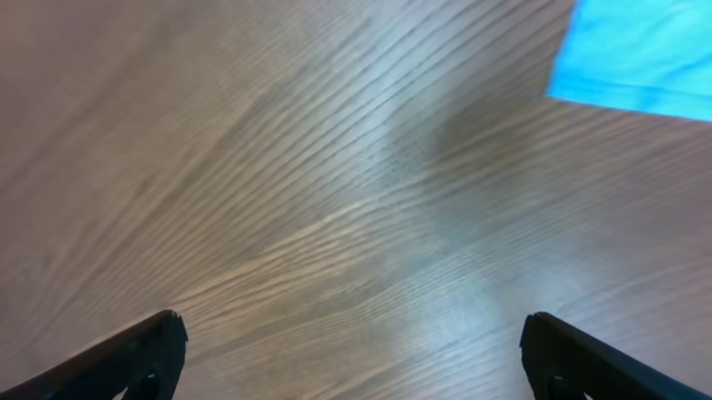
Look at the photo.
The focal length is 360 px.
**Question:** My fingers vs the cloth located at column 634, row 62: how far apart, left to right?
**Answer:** 0.191 m to the right

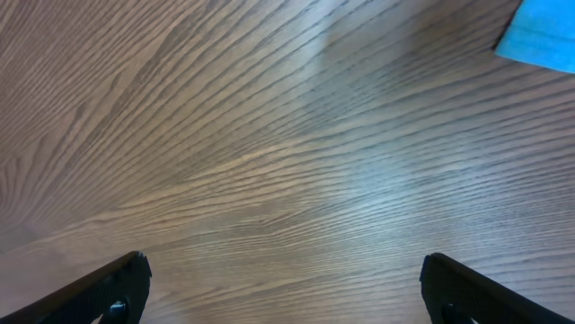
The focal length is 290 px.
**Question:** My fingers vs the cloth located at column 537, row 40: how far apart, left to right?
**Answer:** 0.142 m to the right

